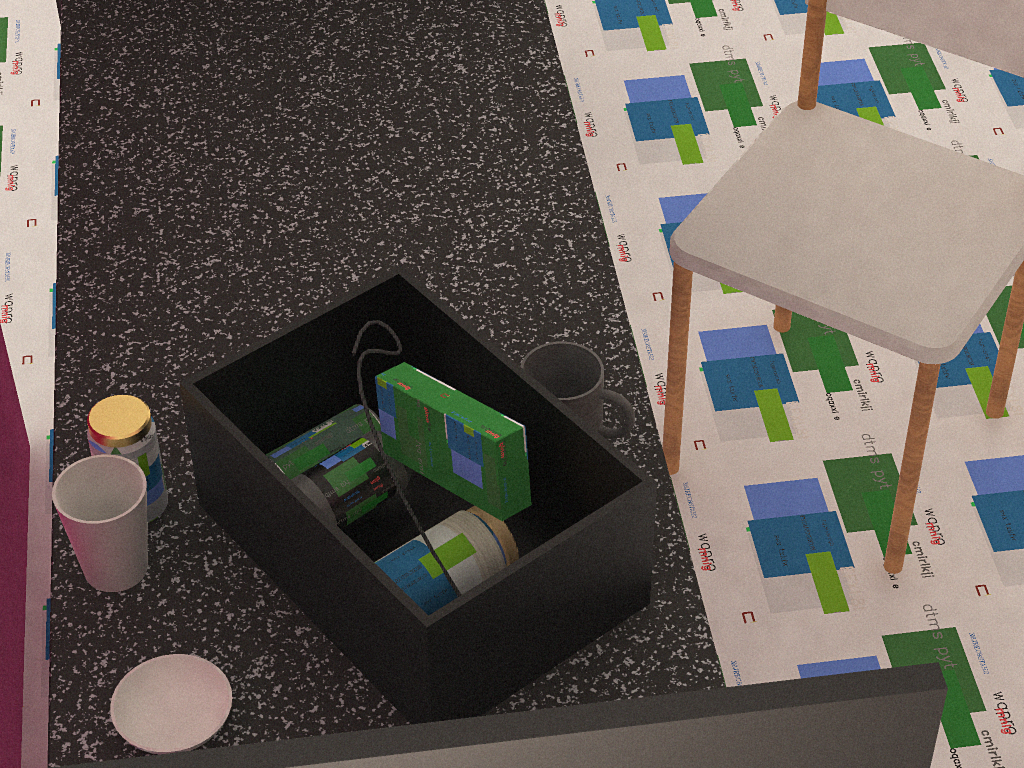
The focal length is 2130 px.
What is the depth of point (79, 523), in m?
1.952
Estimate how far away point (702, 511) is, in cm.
325.4
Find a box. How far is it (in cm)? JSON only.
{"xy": [454, 440], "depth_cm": 192.8}
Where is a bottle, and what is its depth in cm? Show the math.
Position in the image: (352, 480)
Edge pixels: (331, 455), (366, 512)
Size in pixels = √((366 − 331)² + (512 − 455)²) = 67 px
Actual size ≈ 6.4 cm
Distance from the camera = focal length × actual size ÷ size in pixels = 2130 × 6.4 ÷ 67 = 203.5 cm
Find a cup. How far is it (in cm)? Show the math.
Position in the image: (97, 499)
Edge pixels: (98, 455), (101, 590)
Size in pixels = √((101 − 98)² + (590 − 455)²) = 135 px
Actual size ≈ 13.0 cm
Distance from the camera = focal length × actual size ÷ size in pixels = 2130 × 13.0 ÷ 135 = 205.1 cm
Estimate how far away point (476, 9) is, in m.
2.721
